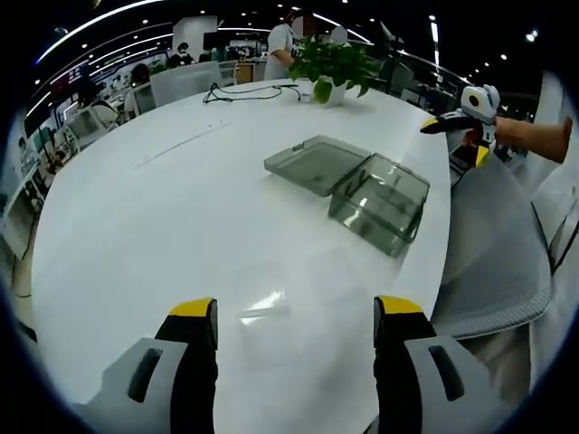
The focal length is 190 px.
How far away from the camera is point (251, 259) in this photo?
20.2 cm

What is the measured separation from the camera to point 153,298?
0.151 m

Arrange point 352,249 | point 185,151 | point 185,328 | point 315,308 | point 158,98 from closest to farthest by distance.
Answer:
point 185,328 → point 315,308 → point 352,249 → point 185,151 → point 158,98

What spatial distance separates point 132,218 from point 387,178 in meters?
0.438

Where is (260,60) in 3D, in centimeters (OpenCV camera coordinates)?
(-85.3, -398.1, 359.5)

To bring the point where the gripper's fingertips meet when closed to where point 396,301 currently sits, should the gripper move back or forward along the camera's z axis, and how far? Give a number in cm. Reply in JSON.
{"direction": "back", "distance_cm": 2.4}

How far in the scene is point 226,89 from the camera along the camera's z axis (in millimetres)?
817

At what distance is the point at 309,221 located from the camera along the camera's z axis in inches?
9.63

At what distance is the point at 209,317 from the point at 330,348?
12.1 cm

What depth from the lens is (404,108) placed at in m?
0.994

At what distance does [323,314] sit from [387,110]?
101.0 centimetres

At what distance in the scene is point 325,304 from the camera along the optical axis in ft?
0.571

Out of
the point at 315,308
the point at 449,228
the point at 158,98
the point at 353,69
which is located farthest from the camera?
the point at 158,98

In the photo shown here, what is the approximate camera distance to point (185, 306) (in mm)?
86

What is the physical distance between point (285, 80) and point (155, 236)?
1.325m

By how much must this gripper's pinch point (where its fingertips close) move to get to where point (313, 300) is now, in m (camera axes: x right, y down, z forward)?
(0.016, 0.026, 0.060)

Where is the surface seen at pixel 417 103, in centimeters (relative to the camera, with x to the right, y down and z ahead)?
(326.9, -297.4, 357.5)

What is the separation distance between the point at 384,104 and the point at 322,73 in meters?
0.630

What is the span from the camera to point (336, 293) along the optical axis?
18.2 centimetres

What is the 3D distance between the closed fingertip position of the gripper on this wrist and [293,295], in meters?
0.066

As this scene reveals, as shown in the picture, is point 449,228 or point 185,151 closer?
point 449,228

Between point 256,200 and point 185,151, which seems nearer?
point 256,200

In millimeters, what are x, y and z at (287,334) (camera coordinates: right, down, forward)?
(-6, 109, 151)

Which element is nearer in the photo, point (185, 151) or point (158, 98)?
point (185, 151)

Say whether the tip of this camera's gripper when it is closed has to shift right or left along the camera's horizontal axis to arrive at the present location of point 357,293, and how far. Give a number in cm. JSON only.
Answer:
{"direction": "right", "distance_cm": 6.5}

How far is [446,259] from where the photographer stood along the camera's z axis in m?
0.235

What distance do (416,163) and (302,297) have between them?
0.445 metres
